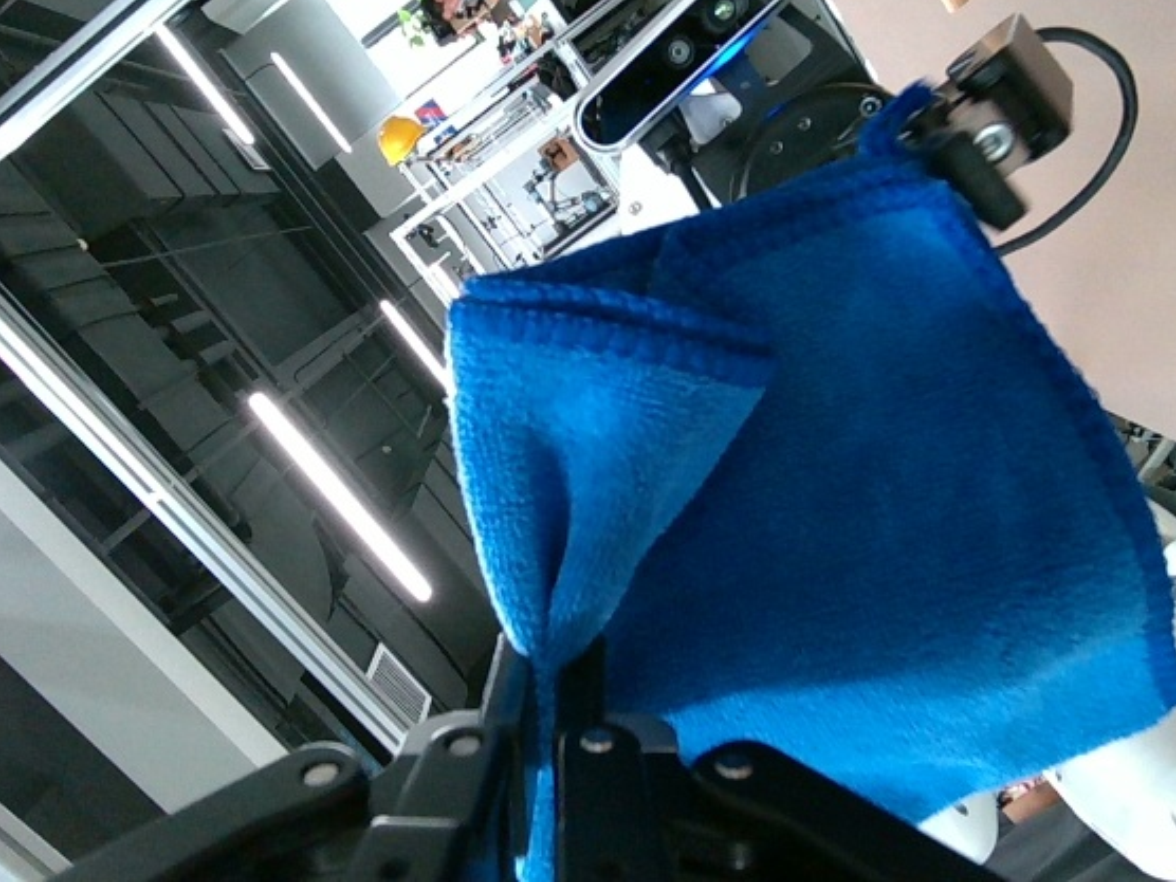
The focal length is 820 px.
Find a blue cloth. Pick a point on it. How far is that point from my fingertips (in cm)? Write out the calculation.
Where the fingertips would meet: pixel (552, 675), depth ~ 16.4 cm
Blue cloth: pixel (781, 447), depth ~ 15.4 cm
Forward = object depth - fingertip depth = 15.4 - 16.4 = -1.0 cm
Right of the fingertips ~ 4.4 cm
Down from the fingertips ~ -4.7 cm
Distance = sqrt(forward**2 + right**2 + down**2) = sqrt((-1.0)**2 + 4.4**2 + (-4.7)**2) = 6.5 cm
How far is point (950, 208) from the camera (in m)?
0.155
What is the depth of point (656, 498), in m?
0.140
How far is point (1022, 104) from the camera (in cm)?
19.4
